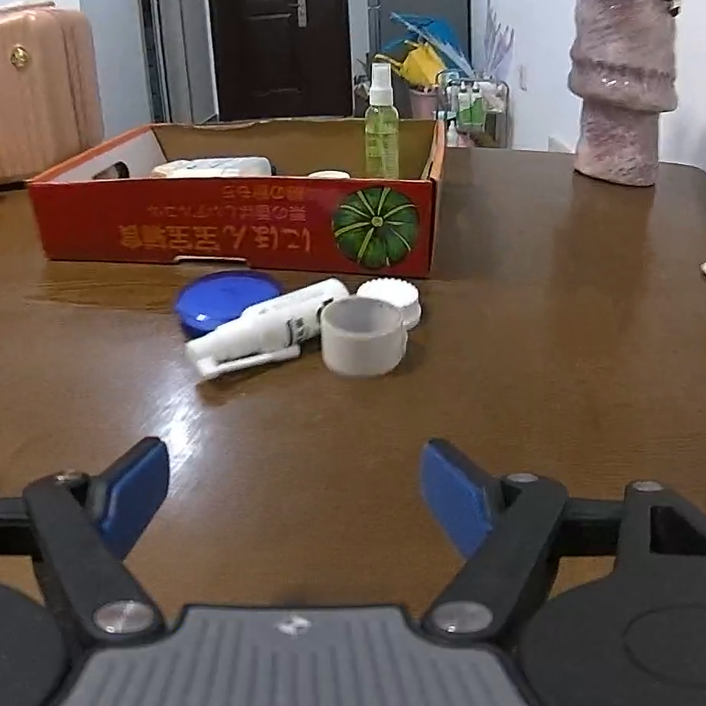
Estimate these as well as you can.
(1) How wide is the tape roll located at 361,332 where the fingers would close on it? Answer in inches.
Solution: Probably around 1.8 inches.
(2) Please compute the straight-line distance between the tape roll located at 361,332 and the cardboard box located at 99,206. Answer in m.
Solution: Around 0.252 metres, point to point.
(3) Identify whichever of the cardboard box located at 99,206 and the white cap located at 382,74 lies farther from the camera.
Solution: The white cap is the more distant one.
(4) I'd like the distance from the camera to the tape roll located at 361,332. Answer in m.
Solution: Depth: 0.292 metres.
